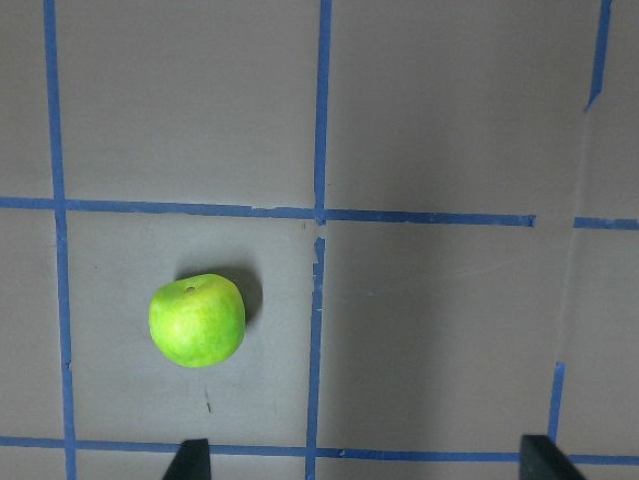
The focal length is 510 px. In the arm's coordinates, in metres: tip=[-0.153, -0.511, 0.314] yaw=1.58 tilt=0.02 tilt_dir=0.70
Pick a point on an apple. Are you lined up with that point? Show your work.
Apple: at (196, 312)
Going straight down, the gripper lands at: (333, 281)
Error right in the picture: about -0.113 m
Error up in the picture: about -0.012 m
Picture right, in the arm's axes = (cos(yaw), sin(yaw)) = (cos(1.58), sin(1.58)) = (-0.009, 1.000)
Picture up, in the arm's axes = (-sin(yaw), cos(yaw)) = (-1.000, -0.009)
Move = error right * picture right + error up * picture up = -0.113 * (-0.009, 1.000) + (-0.012) * (-1.000, -0.009) = (0.013, -0.113) m
New position = tip + move = (-0.153, -0.511) + (0.013, -0.113) = (-0.140, -0.624) m
Length of the move = sqrt(0.013^2 + (-0.113)^2) = 0.114 m
Lined up (within 0.02 m)? 0.114 >= 0.02, so no
